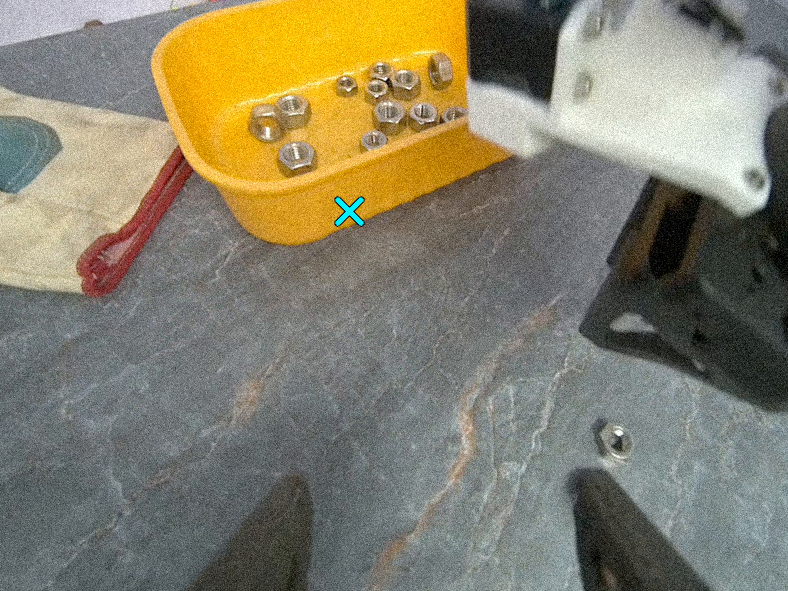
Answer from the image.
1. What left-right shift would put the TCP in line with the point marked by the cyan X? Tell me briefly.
Maybe 53 mm to the left.
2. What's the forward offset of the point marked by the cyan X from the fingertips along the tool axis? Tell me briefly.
Close to 178 mm.
